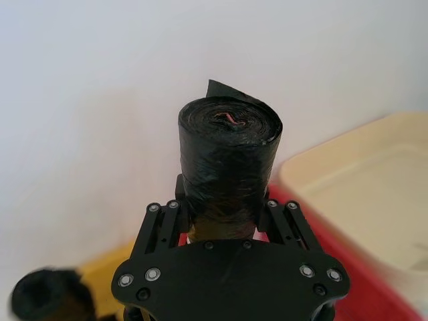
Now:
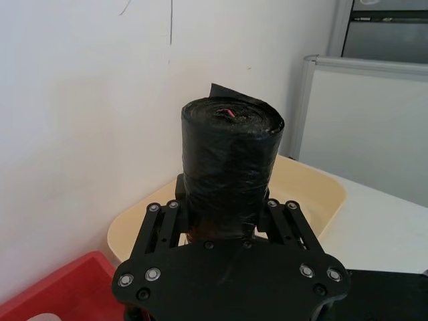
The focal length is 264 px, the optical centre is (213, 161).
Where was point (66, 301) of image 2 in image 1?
hidden
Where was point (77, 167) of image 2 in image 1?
hidden
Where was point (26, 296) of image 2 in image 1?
hidden
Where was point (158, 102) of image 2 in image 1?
[329, 56]
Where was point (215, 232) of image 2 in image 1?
moved
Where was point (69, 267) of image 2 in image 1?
hidden
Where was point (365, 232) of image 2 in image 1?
out of view
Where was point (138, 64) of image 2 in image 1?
[321, 17]
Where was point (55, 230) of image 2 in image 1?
hidden
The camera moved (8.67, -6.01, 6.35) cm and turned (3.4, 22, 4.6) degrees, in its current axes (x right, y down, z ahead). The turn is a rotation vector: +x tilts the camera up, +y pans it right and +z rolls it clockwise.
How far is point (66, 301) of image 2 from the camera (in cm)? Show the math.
Same point in image 1: hidden, so can't triangulate
Depth ≈ 34.0 cm
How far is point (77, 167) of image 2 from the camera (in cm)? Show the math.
Same point in image 1: hidden, so can't triangulate
Depth ≈ 33.0 cm
